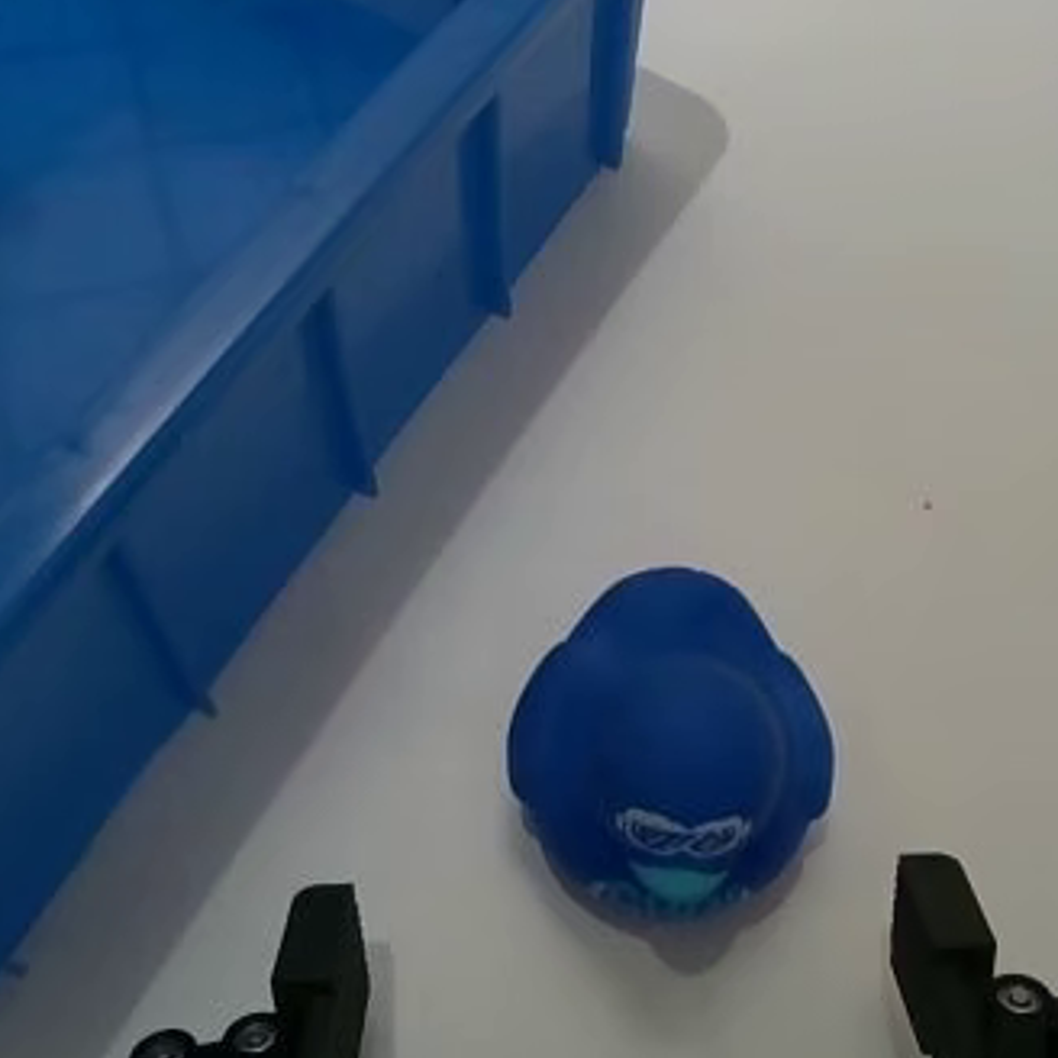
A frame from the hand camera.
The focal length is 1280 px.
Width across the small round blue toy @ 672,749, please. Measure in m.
0.046 m

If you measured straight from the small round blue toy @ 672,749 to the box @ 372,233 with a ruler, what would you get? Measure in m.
0.081 m

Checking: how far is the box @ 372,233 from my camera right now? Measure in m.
0.175 m

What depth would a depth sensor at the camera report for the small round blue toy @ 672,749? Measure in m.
0.163 m

